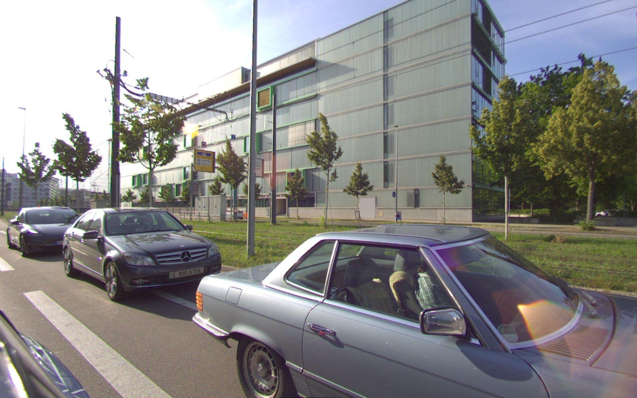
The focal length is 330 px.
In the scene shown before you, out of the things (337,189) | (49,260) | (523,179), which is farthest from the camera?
(337,189)

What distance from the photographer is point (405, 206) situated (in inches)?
1570

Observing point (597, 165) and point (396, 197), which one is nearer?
point (597, 165)

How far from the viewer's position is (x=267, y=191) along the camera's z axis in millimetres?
56619

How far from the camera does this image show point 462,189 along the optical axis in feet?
117

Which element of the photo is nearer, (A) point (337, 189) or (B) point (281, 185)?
(A) point (337, 189)

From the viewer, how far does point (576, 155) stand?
990 inches

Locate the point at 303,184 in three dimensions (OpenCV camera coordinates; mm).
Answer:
(-1422, -1809, 44917)

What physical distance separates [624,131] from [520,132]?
15138mm

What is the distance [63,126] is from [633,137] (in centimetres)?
3497

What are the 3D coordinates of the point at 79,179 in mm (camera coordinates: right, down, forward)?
(-13699, -1042, 19373)

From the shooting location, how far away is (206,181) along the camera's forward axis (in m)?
69.3

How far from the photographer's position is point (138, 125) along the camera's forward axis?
12.7 m

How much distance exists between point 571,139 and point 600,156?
3.76 m

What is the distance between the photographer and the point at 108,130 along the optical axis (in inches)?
623

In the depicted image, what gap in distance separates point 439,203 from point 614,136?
1739 centimetres

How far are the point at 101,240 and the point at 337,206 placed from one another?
41.6 meters

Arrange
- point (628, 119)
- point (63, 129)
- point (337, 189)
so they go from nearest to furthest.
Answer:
point (63, 129) < point (628, 119) < point (337, 189)

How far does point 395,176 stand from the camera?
35.1m

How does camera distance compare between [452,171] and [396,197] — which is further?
[396,197]

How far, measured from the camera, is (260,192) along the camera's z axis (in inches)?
2036

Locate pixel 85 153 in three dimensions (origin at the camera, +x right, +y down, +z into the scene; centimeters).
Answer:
(-1333, -249, 1930)

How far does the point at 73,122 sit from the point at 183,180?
190ft
